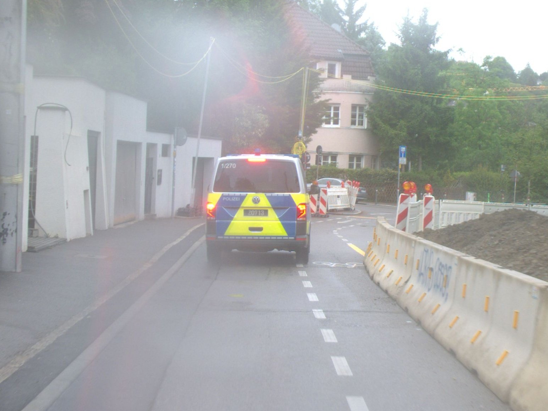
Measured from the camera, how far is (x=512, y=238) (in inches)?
559

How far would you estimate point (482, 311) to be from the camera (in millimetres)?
10789

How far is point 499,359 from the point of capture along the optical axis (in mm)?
9195

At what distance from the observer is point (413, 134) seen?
241 ft

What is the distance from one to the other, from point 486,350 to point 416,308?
456 centimetres

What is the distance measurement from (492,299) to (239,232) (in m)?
10.9

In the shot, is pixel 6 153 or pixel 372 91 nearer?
pixel 6 153

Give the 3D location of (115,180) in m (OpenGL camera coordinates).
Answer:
(-3.96, 0.63, -30.52)

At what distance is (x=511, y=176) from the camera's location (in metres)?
74.6

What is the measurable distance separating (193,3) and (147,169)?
922 centimetres

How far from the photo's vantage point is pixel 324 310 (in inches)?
556

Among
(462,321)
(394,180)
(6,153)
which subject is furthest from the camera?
(394,180)

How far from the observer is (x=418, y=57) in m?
74.6

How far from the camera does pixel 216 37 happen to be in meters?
41.8

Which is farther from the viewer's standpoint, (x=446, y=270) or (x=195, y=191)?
(x=195, y=191)

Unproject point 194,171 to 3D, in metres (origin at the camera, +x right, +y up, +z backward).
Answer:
(-2.68, 1.14, -41.27)

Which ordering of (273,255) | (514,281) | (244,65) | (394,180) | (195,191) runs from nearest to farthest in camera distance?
(514,281)
(273,255)
(195,191)
(244,65)
(394,180)

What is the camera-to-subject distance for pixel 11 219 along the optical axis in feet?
55.6

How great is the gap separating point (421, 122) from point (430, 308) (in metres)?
61.9

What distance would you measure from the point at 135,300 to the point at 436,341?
4.42 meters

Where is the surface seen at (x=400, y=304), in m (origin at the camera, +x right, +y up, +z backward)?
(1.55, -1.20, -14.88)

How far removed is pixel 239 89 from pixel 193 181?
9439 millimetres

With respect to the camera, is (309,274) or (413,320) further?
(309,274)
